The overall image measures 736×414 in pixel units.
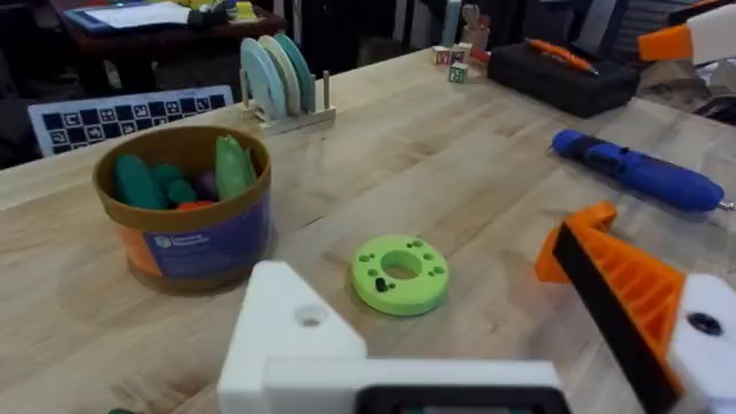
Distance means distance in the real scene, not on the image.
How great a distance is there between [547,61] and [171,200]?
0.71 meters

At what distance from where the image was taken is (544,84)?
75.3 cm

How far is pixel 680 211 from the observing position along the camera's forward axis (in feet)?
1.71

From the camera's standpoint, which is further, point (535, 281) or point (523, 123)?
point (523, 123)

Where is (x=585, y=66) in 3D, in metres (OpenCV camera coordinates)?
(0.387, -0.254, 0.733)

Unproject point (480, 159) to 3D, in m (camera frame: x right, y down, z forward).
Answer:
(0.162, -0.073, 0.589)

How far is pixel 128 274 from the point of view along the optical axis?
37.5 centimetres

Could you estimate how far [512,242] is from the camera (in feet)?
1.47

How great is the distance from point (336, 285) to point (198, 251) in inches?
4.84

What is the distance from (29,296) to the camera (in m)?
0.35

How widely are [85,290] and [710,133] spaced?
36.46 inches

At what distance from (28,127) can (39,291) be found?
134.6 cm

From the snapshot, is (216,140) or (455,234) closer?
(216,140)

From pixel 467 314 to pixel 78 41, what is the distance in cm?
135.4

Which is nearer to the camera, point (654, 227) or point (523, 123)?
point (654, 227)

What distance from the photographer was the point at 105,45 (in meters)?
1.22

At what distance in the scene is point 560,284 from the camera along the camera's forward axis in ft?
1.32

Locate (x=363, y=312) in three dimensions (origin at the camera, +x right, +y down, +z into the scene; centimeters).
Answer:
(-0.1, 8.6, 35.8)

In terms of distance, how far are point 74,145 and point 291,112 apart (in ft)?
3.65

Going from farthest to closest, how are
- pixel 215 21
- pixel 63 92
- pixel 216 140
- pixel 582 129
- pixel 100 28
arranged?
pixel 63 92
pixel 215 21
pixel 100 28
pixel 582 129
pixel 216 140

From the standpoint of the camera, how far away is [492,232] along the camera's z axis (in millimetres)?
458

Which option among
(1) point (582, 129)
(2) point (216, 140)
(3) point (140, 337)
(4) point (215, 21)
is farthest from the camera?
(4) point (215, 21)

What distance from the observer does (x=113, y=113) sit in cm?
138.0
